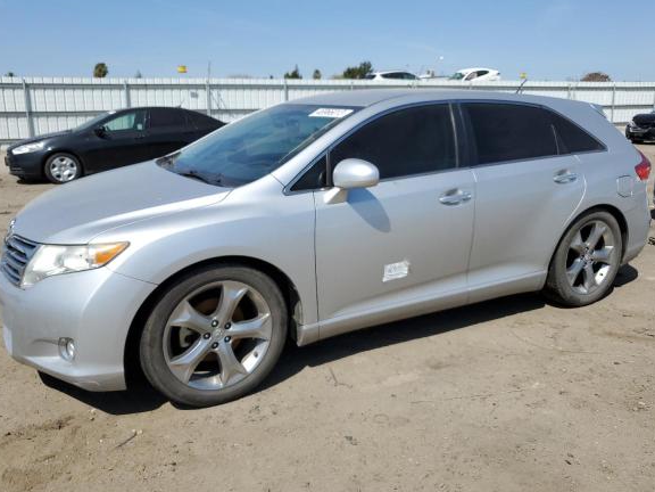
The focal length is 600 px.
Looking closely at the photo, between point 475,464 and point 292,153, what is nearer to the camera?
point 475,464

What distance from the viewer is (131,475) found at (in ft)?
8.88

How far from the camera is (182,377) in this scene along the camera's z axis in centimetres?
313

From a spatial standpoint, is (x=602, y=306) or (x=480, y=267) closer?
(x=480, y=267)

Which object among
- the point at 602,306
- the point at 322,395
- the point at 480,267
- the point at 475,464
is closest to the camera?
the point at 475,464

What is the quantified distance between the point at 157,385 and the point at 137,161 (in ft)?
28.8

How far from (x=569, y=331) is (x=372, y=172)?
2024 millimetres

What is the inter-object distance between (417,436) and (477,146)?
1960mm

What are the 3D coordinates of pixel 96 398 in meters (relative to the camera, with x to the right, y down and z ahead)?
(-1.28, 0.84, 3.37)

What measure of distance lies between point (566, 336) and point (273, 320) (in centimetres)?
215

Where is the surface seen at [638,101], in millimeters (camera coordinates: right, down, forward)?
(13616, -6299, 26300)

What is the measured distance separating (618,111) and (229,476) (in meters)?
27.4

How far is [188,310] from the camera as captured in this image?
307 cm

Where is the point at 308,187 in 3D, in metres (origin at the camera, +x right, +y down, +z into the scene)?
(-0.10, -0.33, 3.38)

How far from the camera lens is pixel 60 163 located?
10844 mm

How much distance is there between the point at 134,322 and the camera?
299 centimetres

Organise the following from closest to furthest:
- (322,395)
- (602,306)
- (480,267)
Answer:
(322,395) → (480,267) → (602,306)

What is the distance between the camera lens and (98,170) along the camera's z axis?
11134mm

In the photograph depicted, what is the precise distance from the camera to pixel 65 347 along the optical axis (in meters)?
2.94

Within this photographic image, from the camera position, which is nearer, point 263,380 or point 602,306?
point 263,380

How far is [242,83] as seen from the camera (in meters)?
20.1

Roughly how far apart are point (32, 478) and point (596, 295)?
4008mm

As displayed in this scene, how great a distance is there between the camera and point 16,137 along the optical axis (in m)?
17.7
